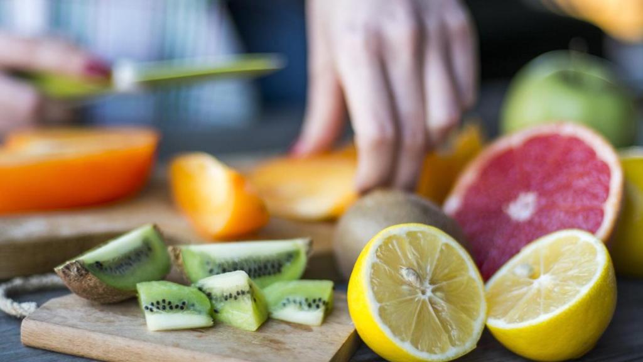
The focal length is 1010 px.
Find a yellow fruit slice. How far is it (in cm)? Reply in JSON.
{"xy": [553, 296], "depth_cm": 42.5}
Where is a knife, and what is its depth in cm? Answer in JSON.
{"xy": [154, 75], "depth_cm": 64.5}
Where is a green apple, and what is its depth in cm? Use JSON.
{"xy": [570, 97], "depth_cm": 67.1}
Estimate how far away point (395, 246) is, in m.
0.428
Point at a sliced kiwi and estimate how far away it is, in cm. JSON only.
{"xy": [244, 259], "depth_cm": 47.1}
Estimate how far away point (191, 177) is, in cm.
56.8
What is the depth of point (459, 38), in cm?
55.8
